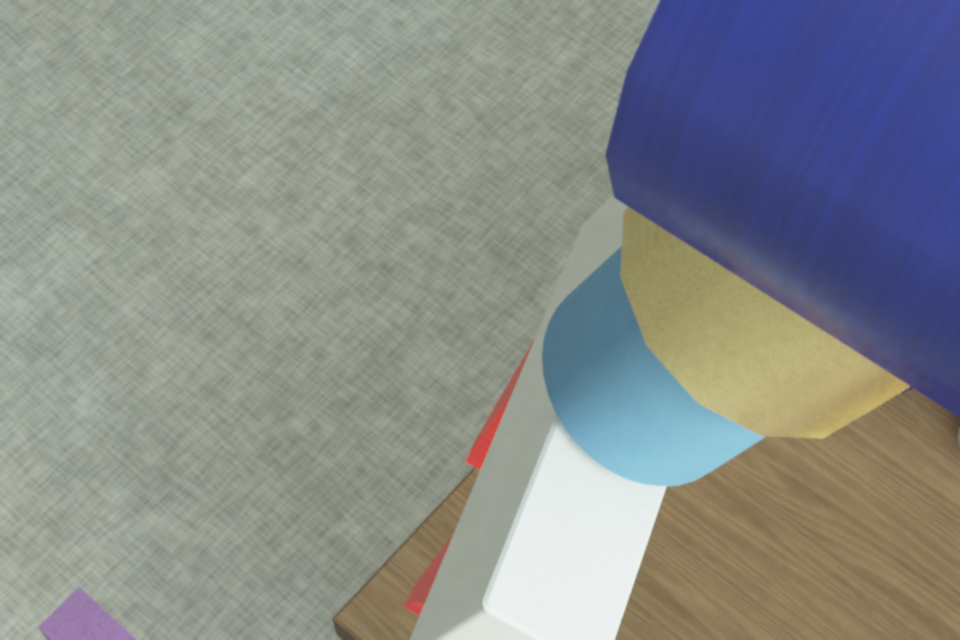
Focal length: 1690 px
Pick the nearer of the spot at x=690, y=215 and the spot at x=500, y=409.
The spot at x=690, y=215
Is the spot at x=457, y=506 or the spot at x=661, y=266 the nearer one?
The spot at x=661, y=266
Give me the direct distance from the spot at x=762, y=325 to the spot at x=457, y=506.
0.547 m
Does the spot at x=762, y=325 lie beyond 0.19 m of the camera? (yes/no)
Yes
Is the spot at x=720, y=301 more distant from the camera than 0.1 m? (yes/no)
Yes
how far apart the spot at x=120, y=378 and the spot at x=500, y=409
1.423 m
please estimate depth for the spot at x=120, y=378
1.852 m
